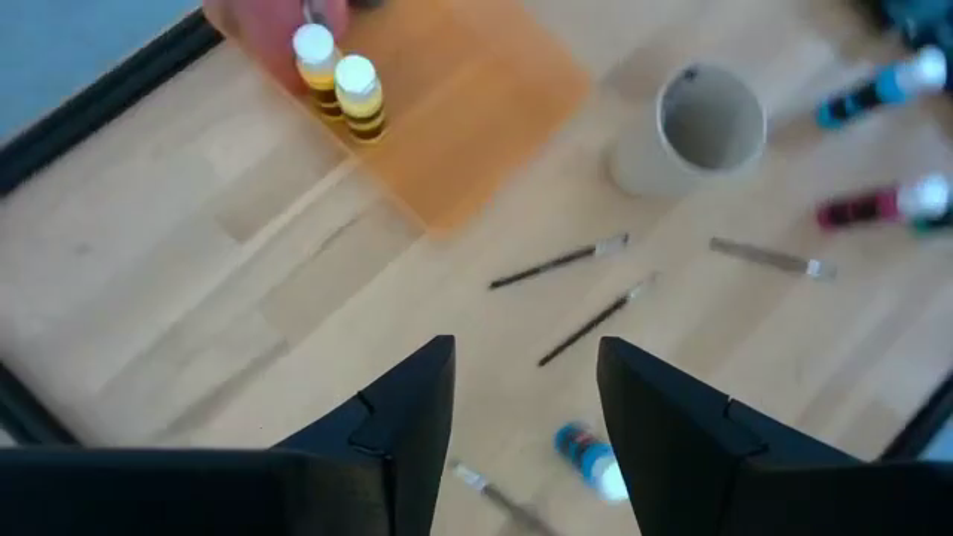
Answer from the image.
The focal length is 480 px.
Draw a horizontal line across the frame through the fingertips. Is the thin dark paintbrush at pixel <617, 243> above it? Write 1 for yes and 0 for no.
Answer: 1.
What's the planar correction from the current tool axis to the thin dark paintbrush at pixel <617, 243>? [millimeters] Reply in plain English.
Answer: The sideways and vertical offset from the gripper's axis to the thin dark paintbrush at pixel <617, 243> is 117 millimetres right and 74 millimetres down.
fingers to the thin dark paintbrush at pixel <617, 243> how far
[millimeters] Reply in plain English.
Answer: The gap between the jaw tips and the thin dark paintbrush at pixel <617, 243> is about 367 millimetres.
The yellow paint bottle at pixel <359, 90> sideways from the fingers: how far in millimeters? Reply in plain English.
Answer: The left-right offset of the yellow paint bottle at pixel <359, 90> with respect to the end effector is 94 millimetres left.
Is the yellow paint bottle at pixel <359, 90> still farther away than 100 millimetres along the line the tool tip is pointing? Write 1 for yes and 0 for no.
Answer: 1
